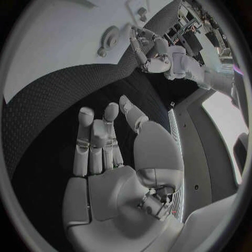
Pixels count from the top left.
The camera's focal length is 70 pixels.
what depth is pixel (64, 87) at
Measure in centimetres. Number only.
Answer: 14.0
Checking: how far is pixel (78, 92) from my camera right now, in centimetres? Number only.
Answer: 21.0
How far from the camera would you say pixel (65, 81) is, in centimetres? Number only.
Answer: 13.3
